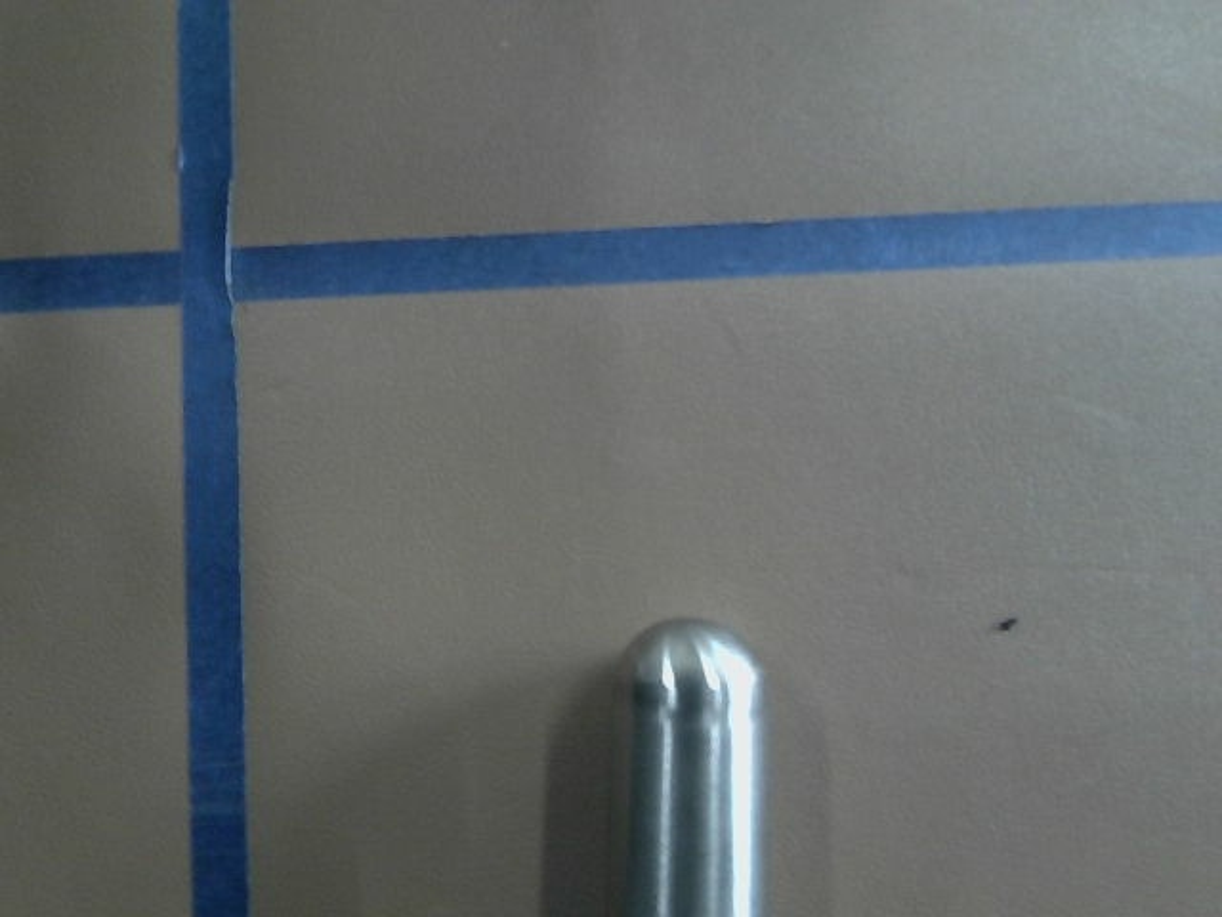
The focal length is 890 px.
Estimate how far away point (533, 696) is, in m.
0.152
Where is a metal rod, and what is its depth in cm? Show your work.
Location: (690, 782)
Edge pixels: (619, 768), (762, 768)
Apparent size = 762 - 619 = 143 px
Real size: about 2.2 cm
Distance from the camera = focal length * real size / apparent size = 890 * 2.2 / 143 = 13.7 cm
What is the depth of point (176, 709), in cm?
15.3
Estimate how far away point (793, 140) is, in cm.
15.7
